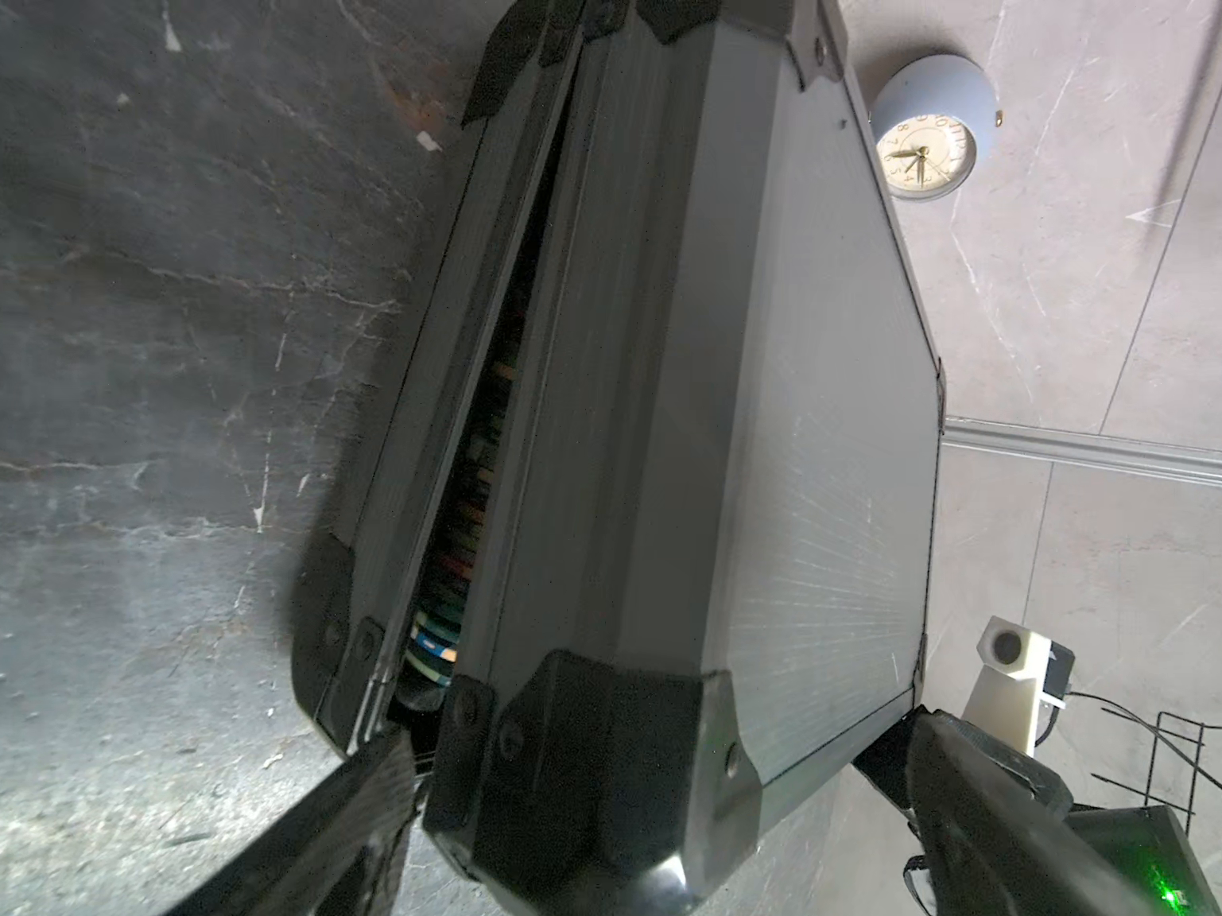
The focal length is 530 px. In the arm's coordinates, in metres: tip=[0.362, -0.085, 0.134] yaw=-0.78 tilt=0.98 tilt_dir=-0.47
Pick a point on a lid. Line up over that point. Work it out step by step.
Lid: at (643, 370)
Where the gripper would land: (661, 763)
Offset right in the image ≈ 0.014 m (measured parallel to the ground, though from here the point appears left of the landing spot)
Offset up in the image ≈ 0.064 m
Image right, in the arm's axes = (cos(yaw), sin(yaw)) = (cos(-0.78), sin(-0.78)) = (0.711, -0.703)
Image up, in the arm's axes = (-sin(yaw), cos(yaw)) = (0.703, 0.711)
Move = offset right · image right + offset up · image up = 0.014 · (0.711, -0.703) + 0.064 · (0.703, 0.711) = (0.055, 0.036) m
Goal = tip + move = (0.362, -0.085) + (0.055, 0.036) = (0.417, -0.049) m
Distance to move = √(0.055² + 0.036²) = 0.066 m
Lined up to begin with (within 0.02 m)? 0.066 ≥ 0.02, so no
